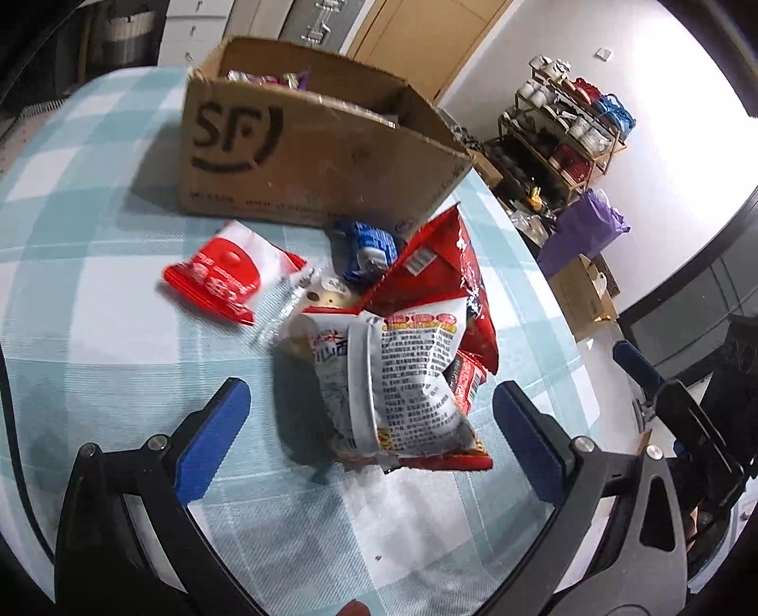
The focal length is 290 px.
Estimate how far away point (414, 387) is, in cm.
12.3
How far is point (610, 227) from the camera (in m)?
1.172
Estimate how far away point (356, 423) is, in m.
0.124
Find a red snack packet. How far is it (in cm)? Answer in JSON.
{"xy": [238, 264], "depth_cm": 17.7}
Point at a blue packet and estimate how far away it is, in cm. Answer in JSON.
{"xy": [372, 247], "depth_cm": 23.2}
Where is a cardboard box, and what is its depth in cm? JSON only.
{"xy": [269, 152], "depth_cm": 17.9}
